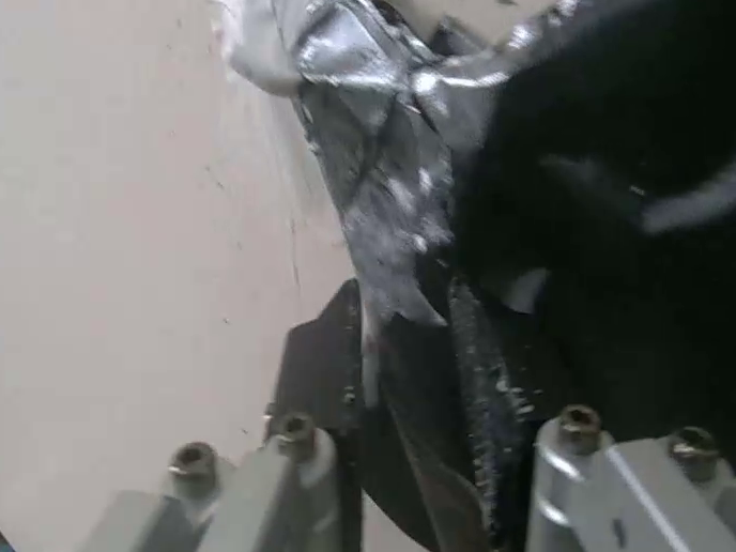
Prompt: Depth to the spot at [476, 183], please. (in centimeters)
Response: about 14.6 centimeters

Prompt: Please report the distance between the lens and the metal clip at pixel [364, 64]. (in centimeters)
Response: about 16.4 centimeters

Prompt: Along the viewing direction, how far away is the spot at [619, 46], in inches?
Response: about 4.8 inches

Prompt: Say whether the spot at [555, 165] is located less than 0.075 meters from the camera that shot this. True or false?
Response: false

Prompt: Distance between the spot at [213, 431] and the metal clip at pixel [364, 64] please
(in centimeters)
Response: about 28.2 centimeters

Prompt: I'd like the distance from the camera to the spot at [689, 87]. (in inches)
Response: about 4.6 inches

